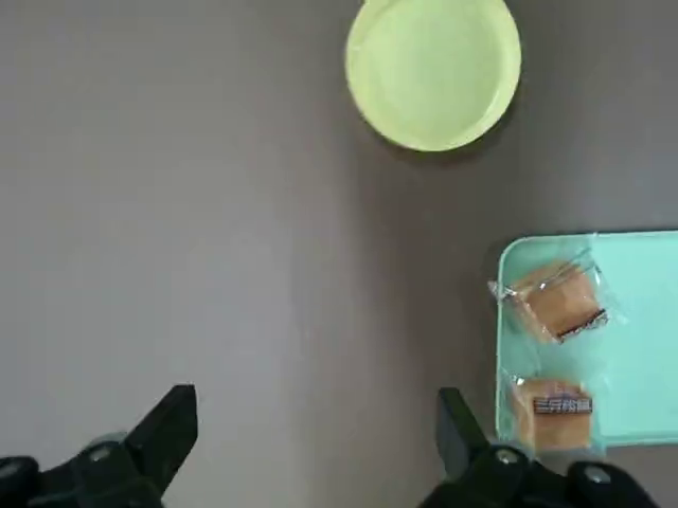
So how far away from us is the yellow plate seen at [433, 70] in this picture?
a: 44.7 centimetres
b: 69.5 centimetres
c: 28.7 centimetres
a: 44.7 centimetres
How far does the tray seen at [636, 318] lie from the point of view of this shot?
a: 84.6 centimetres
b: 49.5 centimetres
b: 49.5 centimetres
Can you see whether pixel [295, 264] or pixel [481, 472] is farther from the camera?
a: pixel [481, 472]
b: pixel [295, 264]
b: pixel [295, 264]
